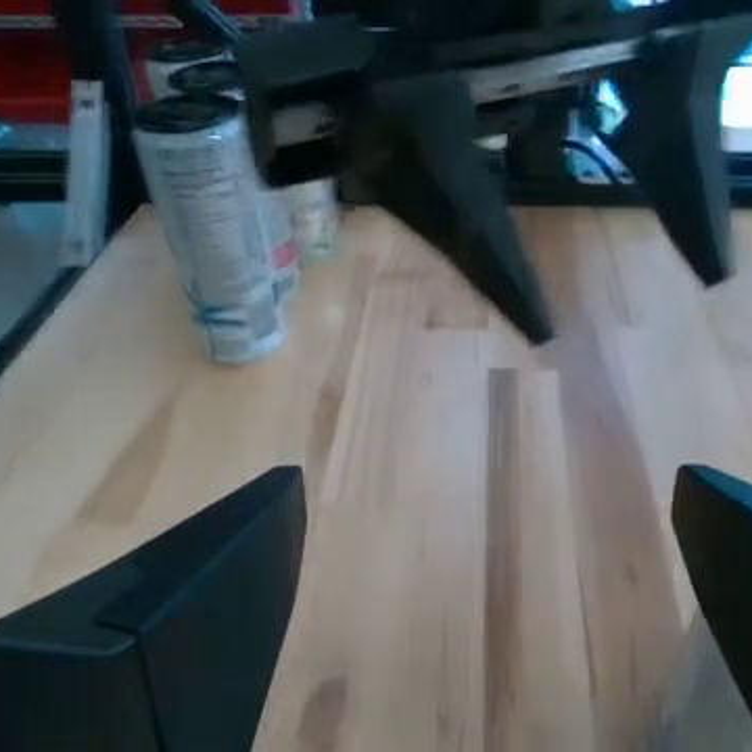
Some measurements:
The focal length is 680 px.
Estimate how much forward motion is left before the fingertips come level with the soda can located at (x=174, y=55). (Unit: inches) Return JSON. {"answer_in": 15.1}
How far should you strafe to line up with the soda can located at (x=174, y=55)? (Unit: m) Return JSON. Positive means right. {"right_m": -0.180}
